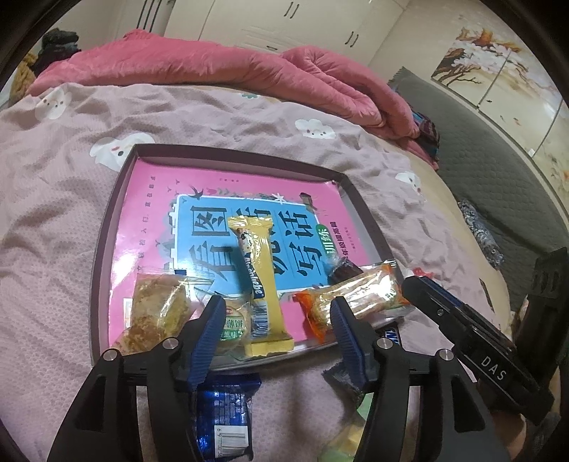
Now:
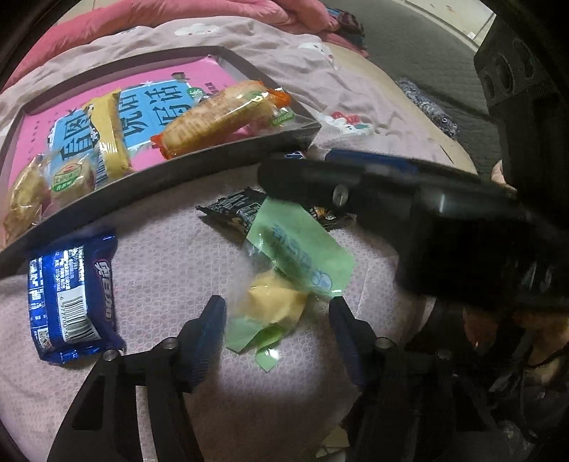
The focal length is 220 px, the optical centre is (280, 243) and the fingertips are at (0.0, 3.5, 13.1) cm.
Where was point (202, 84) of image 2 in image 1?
[328, 222]
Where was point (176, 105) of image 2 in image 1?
[309, 248]
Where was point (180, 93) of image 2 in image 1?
[310, 229]
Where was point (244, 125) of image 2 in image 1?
[372, 314]
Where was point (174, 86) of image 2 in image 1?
[305, 216]
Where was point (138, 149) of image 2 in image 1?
[280, 298]
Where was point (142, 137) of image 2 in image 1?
[283, 282]
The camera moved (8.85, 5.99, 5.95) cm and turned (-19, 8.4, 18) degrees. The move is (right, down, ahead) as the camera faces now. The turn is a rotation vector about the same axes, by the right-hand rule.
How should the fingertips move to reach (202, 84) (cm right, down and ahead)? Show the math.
Match in image 1: (328, 222)
Lens distortion: too large to triangulate
Estimated depth ≈ 19.6 cm
Right of the camera ≈ -9.1 cm
Down from the camera ≈ -18.6 cm
From the fingertips = (right, down, depth) - fingertips = (-9.1, -18.6, 19.6) - (0.0, 3.5, 13.1) = (-9.1, -22.1, 6.5) cm
Between the fingers? no
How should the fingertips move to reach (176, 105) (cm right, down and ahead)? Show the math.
Match in image 1: (309, 248)
Lens distortion: too large to triangulate
Estimated depth ≈ 16.9 cm
Right of the camera ≈ -10.3 cm
Down from the camera ≈ -13.7 cm
From the fingertips = (right, down, depth) - fingertips = (-10.3, -13.7, 16.9) - (0.0, 3.5, 13.1) = (-10.3, -17.2, 3.8) cm
Between the fingers? no
